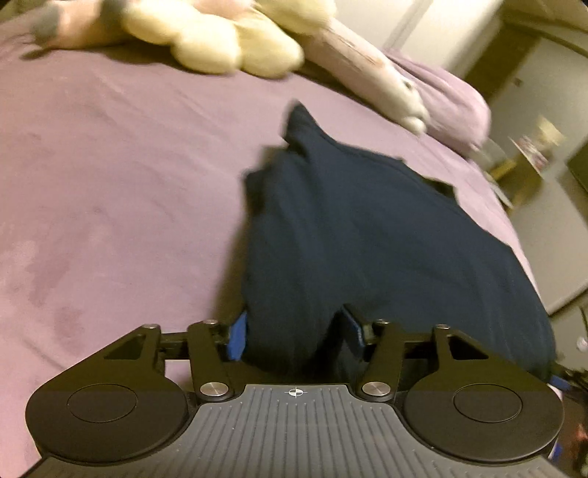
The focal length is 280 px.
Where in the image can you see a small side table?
(526, 160)

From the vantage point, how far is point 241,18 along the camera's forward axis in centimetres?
46.1

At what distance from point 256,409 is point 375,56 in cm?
76.7

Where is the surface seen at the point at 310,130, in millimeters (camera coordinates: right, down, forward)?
(19, -131, 299)

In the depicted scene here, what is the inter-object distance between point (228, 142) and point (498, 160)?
257.0 cm

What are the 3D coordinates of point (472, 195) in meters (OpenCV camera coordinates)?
(0.496, -0.135, 0.643)

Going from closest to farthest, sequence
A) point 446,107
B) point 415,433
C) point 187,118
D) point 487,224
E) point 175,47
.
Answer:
point 415,433 < point 187,118 < point 175,47 < point 487,224 < point 446,107

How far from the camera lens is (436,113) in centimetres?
73.9

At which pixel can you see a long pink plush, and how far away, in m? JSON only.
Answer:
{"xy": [367, 74], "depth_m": 0.587}

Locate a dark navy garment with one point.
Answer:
(367, 228)

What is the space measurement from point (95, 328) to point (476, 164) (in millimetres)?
1225

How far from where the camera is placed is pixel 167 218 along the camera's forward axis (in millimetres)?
239

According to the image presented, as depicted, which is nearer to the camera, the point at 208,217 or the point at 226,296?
the point at 226,296

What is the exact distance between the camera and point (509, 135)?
78.03 inches

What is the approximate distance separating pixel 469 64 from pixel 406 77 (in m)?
3.42

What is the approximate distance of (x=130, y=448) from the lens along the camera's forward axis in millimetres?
36

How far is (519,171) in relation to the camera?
5.779 ft

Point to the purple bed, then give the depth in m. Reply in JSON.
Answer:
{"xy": [110, 183], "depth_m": 0.229}

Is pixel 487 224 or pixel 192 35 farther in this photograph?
pixel 487 224

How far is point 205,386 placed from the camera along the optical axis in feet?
0.20

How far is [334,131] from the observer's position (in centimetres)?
49.0
